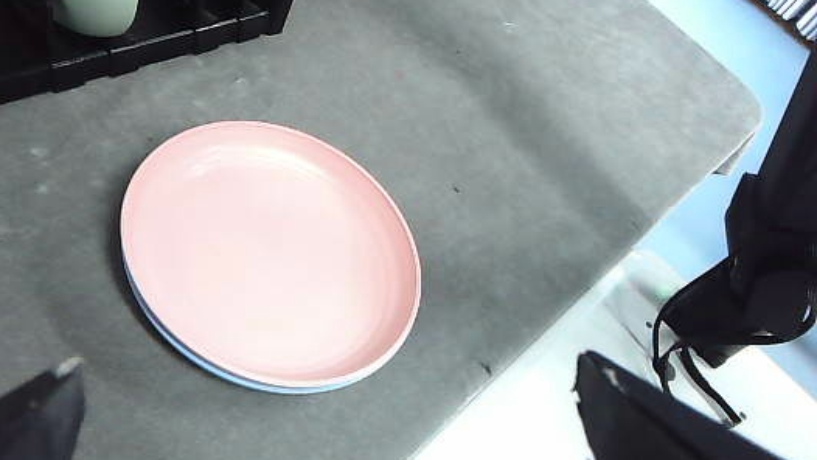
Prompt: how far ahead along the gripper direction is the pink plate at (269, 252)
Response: 33.4 cm along the approach axis.

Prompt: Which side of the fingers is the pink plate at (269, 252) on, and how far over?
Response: Something like 4.4 cm left.

